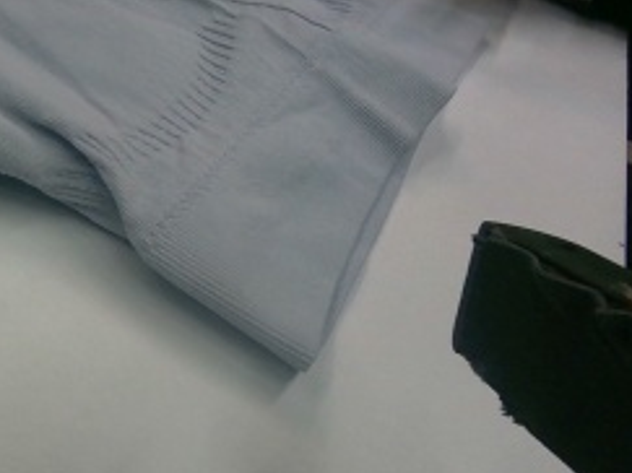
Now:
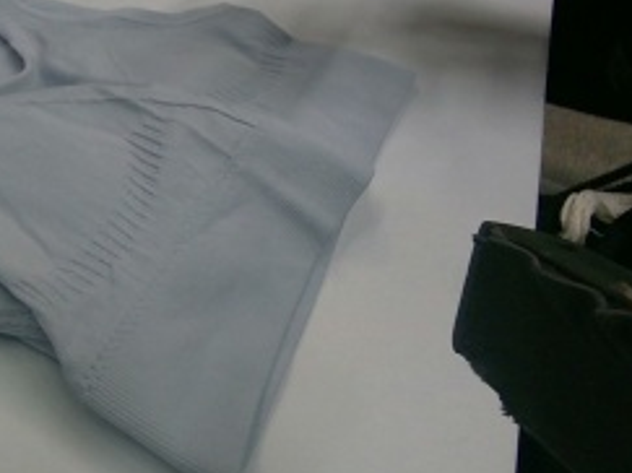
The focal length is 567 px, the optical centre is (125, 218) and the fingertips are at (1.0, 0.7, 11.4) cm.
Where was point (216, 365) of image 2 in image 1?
[290, 246]
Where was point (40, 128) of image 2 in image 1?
[106, 12]
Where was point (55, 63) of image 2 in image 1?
out of view
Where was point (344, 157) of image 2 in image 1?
[426, 71]
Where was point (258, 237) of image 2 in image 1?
[333, 136]
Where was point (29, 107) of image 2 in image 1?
out of view
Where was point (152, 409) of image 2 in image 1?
[223, 272]
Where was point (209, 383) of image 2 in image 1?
[283, 260]
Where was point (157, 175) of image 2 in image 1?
[228, 65]
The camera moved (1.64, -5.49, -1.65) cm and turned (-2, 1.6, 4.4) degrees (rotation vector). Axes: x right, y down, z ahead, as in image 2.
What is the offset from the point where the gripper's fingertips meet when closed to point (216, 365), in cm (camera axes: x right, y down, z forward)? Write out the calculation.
Same point in image 1: (290, 246)
Lens distortion: small
Corrected for the turn = (290, 246) rotated by (2, -1.6, -4.4) degrees = (274, 214)
Shift in y = 214 - 365 = -151 px
Pixels from centre = 214 - 218 = -4 px
Depth = (focal length * move down - pixels from centre * move ahead) / shift = (567 * (-5.49) - (-4) * (-1.65)) / (-151) = (-3112.83 - 6.6) / (-151) = -3119.43 / (-151) = 20.7 cm
Right of the camera = (x - centre x) * depth / focal length = (216 - 125) * 20.7 / 567 = 3.3 cm
Down from the camera = (y - centre y) * depth / focal length = (365 - 218) * 20.7 / 567 = 5.4 cm
Offset = (right, down, depth) - fingertips = (3.3, 5.4, 20.7) - (1.0, 0.7, 11.4) = (2.3, 4.7, 9.3) cm
Between the fingers? no
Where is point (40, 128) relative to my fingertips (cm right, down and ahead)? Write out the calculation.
Same point in image 1: (106, 12)
Lens distortion: small
Corrected for the turn = (106, 12) rotated by (2, -1.6, -4.4) degrees = (73, -8)
Shift in y = -8 - 128 = -136 px
Pixels from centre = -8 - 218 = -226 px
Depth = (focal length * move down - pixels from centre * move ahead) / shift = (567 * (-5.49) - (-226) * (-1.65)) / (-136) = (-3112.83 - 372.9) / (-136) = -3485.73 / (-136) = 25.6 cm
Right of the camera = (x - centre x) * depth / focal length = (40 - 125) * 25.6 / 567 = -3.8 cm
Down from the camera = (y - centre y) * depth / focal length = (128 - 218) * 25.6 / 567 = -4.1 cm
Offset = (right, down, depth) - fingertips = (-3.8, -4.1, 25.6) - (1.0, 0.7, 11.4) = (-4.8, -4.8, 14.2) cm
Between the fingers? no
